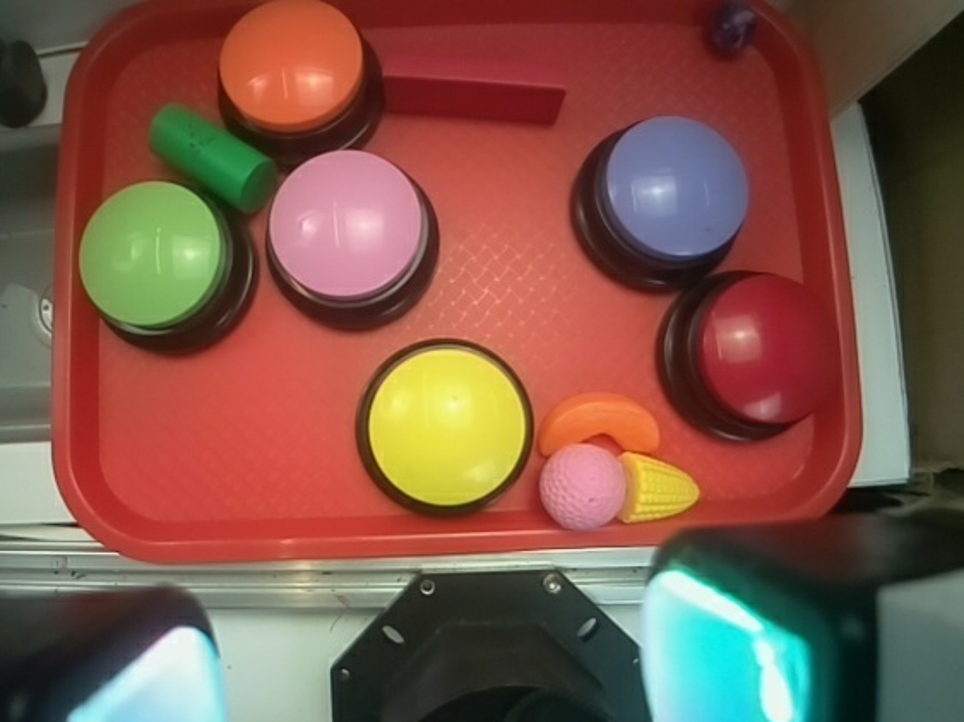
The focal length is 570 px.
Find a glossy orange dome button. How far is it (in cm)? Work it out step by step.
Location: (291, 55)
Endpoints: (220, 66), (362, 66)
Apparent span = 362 - 220 = 142 px
True span ≈ 6.9 cm
Distance from the camera = focal length × true span / apparent span = 570 × 6.9 / 142 = 27.7 cm
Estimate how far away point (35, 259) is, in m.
0.32
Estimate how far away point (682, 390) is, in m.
0.28
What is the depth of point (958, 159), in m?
0.25
